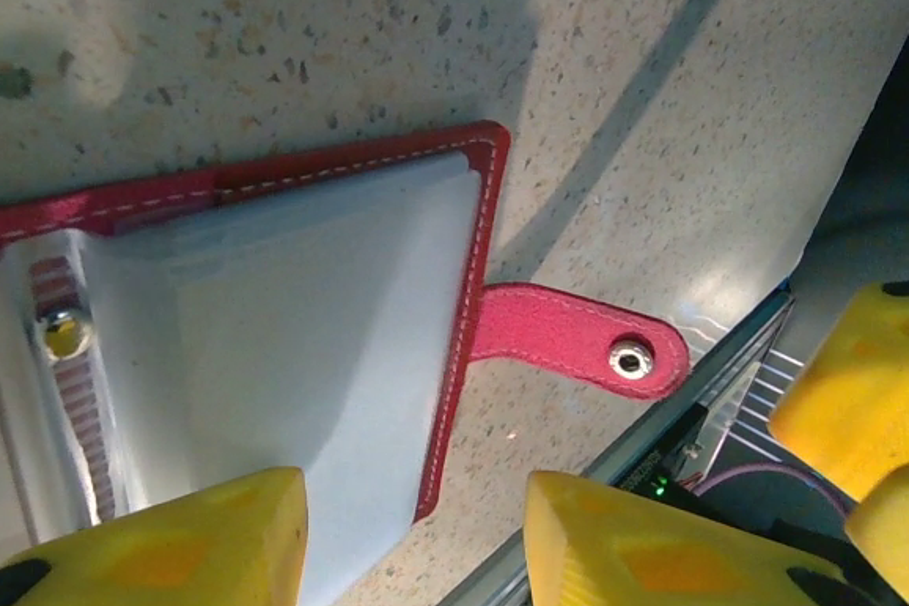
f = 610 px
**Question:** What is the lateral distance, with direction, from the gripper tips to the strap?
Options: right 39 millimetres | left 39 millimetres
**Answer:** right 39 millimetres

**Question:** camera to the strap distance pls
Options: 236 millimetres | 86 millimetres | 143 millimetres
**Answer:** 143 millimetres

